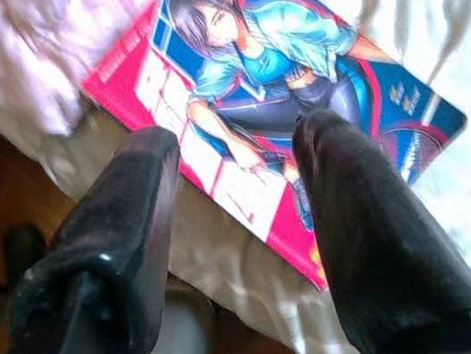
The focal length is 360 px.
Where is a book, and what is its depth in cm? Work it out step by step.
Pixel: (233, 54)
Edges: (202, 190), (343, 20)
Size in the image = √((343 - 202)² + (190 - 20)²) = 221 px
Actual size ≈ 15.0 cm
Depth = focal length · actual size / size in the image = 360 · 15.0 / 221 = 24.4 cm
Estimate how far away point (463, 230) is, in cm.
25.5
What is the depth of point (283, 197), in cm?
24.3
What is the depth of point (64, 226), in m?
0.065
